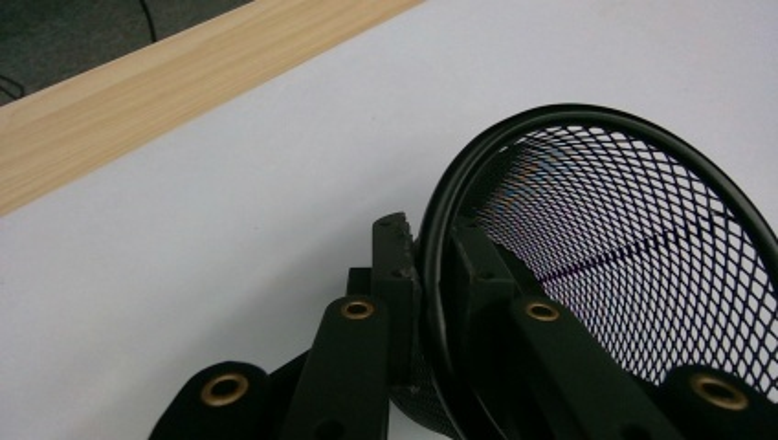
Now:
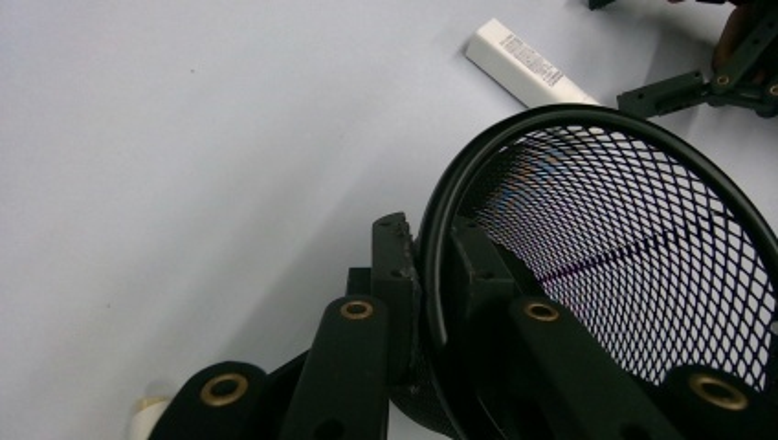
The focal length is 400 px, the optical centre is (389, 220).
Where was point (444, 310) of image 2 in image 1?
on the gripper
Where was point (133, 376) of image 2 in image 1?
hidden
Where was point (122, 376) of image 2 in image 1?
hidden
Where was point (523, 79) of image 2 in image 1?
out of view
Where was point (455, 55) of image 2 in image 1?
out of view
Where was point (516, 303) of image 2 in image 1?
on the gripper
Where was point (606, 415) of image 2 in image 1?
on the gripper
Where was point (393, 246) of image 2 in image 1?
on the gripper
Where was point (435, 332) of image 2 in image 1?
on the gripper
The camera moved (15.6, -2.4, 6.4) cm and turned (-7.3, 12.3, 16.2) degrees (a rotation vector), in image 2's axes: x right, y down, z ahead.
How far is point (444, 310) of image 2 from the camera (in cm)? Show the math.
Match in image 1: it moves with the camera, so can't triangulate
Estimated depth ≈ 8.6 cm
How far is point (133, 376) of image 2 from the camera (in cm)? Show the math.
Match in image 1: hidden, so can't triangulate
Estimated depth ≈ 15.3 cm
